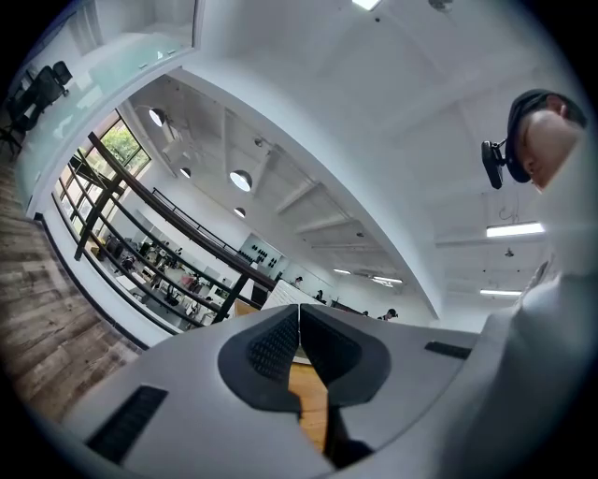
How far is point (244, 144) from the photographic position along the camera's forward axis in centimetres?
354.6

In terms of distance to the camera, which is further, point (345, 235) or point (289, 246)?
point (289, 246)

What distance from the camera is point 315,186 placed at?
3.860 metres

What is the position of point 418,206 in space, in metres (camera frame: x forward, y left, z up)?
(2.339, -2.454, 0.627)

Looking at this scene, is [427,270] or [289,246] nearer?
[427,270]

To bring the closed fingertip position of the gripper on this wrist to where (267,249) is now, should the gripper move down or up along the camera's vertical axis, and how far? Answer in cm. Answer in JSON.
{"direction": "down", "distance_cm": 56.1}

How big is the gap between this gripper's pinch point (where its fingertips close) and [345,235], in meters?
5.220

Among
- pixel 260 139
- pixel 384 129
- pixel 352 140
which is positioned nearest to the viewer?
pixel 352 140

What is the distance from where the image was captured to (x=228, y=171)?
503.8 centimetres

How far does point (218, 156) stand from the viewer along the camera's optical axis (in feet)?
14.676

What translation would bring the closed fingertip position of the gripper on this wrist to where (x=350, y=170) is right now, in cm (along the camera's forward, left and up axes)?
(137.7, -60.5, 81.8)

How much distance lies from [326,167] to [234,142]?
3.839 metres

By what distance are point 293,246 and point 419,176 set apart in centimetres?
589.0

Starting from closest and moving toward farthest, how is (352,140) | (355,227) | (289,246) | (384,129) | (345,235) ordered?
(352,140), (384,129), (355,227), (345,235), (289,246)

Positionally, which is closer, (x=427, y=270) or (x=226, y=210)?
(x=427, y=270)

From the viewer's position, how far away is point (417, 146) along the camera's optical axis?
1.675m

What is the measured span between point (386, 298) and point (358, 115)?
6451 mm

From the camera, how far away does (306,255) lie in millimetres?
7371

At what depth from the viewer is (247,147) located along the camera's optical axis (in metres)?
3.630

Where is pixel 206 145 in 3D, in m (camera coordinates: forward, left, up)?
(4.058, 3.263, 3.302)

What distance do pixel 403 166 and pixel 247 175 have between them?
2.974 m

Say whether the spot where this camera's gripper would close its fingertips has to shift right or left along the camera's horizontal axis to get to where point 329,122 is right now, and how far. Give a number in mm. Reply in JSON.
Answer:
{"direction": "right", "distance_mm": 389}

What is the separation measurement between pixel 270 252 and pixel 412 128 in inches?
267.13

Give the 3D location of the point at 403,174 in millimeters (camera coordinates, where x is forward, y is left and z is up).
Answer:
(2111, -1928, 1144)

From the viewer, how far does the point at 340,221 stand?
4.550 meters

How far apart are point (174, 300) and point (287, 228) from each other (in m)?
5.938

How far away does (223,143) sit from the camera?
11.692 ft
